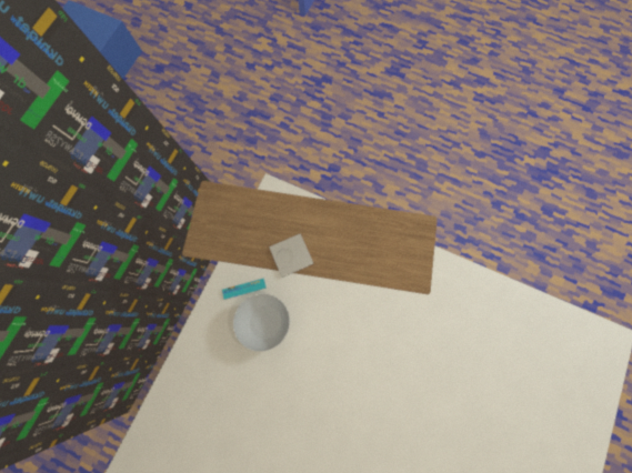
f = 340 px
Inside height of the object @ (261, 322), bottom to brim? 5.2 centimeters
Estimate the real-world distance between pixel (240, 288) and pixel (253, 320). 8.9 centimeters
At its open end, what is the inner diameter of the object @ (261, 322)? 13.3 centimeters
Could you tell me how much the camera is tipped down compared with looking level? 76 degrees
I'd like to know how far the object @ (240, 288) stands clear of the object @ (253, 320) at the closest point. 2.8 centimeters
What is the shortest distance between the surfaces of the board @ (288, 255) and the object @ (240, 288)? 4.3 centimeters
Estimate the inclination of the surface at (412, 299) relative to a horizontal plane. 0 degrees
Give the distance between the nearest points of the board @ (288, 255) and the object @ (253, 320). 5.8 centimeters
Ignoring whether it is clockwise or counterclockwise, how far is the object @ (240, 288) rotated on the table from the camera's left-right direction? 15 degrees
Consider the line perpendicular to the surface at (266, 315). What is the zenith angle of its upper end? 0 degrees
